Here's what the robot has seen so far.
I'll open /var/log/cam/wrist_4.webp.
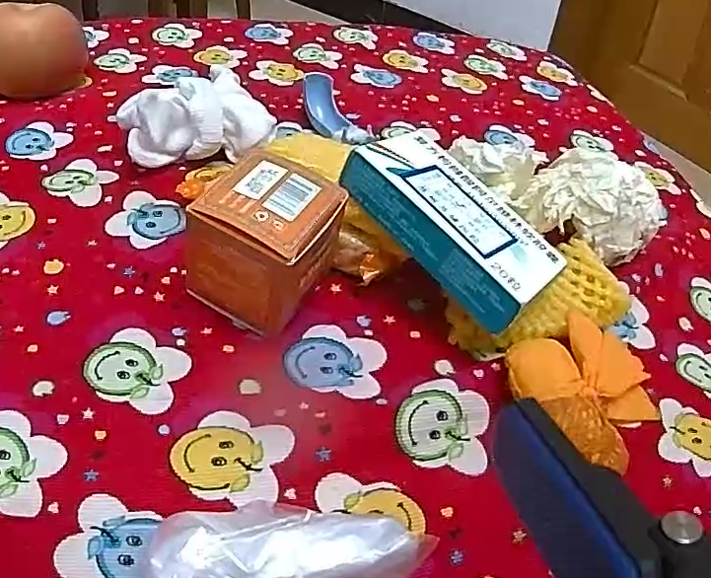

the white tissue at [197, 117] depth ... 28.4 cm
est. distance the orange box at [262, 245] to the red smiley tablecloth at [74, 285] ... 8.9 cm
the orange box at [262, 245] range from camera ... 20.1 cm
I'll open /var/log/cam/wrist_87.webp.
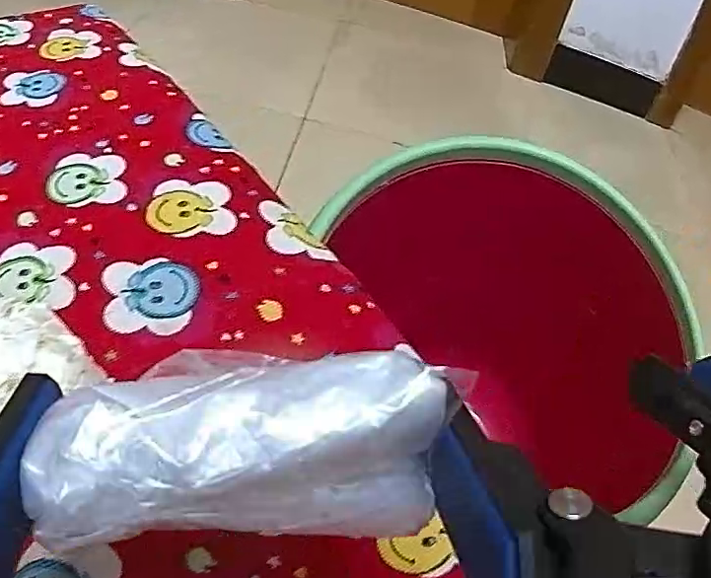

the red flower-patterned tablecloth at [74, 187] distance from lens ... 24.4 cm
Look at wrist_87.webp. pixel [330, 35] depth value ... 147.9 cm
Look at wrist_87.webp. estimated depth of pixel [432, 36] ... 158.8 cm
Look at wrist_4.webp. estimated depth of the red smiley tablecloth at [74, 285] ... 22.9 cm
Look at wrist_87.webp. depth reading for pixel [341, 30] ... 150.3 cm
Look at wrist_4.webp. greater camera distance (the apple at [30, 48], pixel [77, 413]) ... the apple at [30, 48]
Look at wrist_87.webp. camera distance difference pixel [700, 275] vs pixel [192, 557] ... 104.4 cm
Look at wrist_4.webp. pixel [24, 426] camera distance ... 17.8 cm
